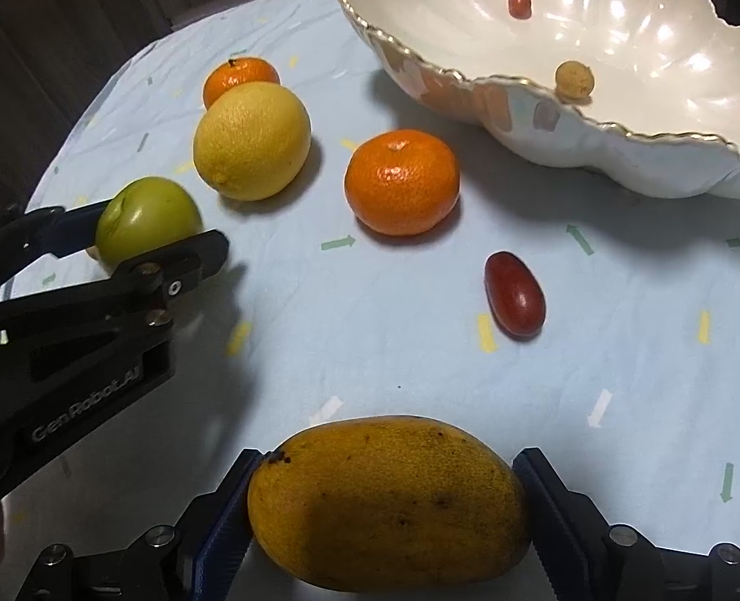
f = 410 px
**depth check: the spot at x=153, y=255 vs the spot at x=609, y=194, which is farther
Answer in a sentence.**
The spot at x=609, y=194 is farther.

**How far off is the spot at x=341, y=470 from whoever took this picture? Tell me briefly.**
Looks like 9.0 centimetres.

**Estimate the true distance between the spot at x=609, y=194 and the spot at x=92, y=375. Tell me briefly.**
Around 20.6 centimetres.

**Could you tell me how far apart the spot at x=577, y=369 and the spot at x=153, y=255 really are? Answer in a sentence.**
It's about 15.3 centimetres.

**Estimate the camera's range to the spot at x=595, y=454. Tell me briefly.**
About 11.5 centimetres.

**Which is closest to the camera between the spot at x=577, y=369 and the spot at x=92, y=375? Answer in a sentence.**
The closer one is the spot at x=92, y=375.

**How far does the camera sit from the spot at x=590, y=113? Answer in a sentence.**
I'd estimate 18.1 centimetres.

